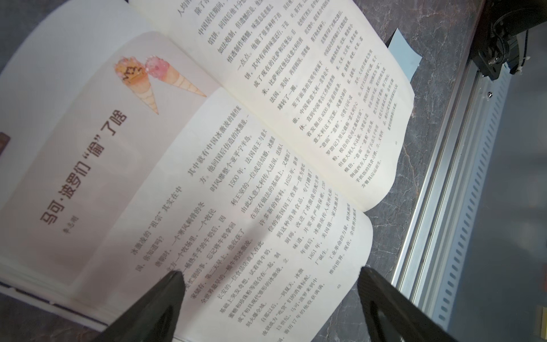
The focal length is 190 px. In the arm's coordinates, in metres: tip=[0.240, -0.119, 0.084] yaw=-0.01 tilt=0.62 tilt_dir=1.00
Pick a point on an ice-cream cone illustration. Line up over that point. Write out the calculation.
Ice-cream cone illustration: at (142, 80)
Where the gripper would land: (248, 245)
Gap right in the picture ≈ -0.066 m
Gap up in the picture ≈ 0.100 m
Picture right, in the arm's axes = (cos(yaw), sin(yaw)) = (cos(-0.01), sin(-0.01)) = (1.000, -0.010)
Picture up, in the arm's axes = (-sin(yaw), cos(yaw)) = (0.010, 1.000)
Move = gap right × picture right + gap up × picture up = -0.066 × (1.000, -0.010) + 0.100 × (0.010, 1.000) = (-0.065, 0.101) m
Goal = tip + move = (0.240, -0.119) + (-0.065, 0.101) = (0.175, -0.018) m
Distance to move = √((-0.065)² + 0.101²) = 0.120 m
Lined up already (within 0.02 m)? 0.120 ≥ 0.02, so no
